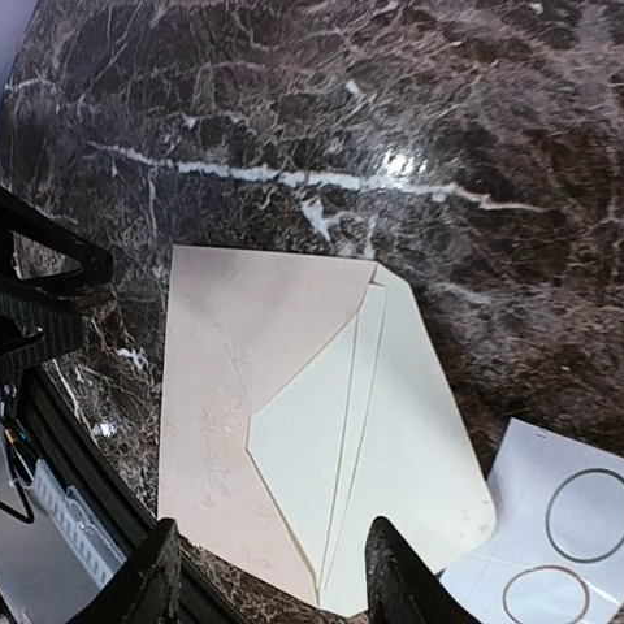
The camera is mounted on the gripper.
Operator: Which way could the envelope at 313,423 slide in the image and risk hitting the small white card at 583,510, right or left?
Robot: Right.
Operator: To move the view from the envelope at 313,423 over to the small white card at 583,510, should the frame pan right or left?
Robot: Right.
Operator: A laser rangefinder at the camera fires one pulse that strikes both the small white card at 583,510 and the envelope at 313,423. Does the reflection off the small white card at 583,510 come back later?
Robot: No.
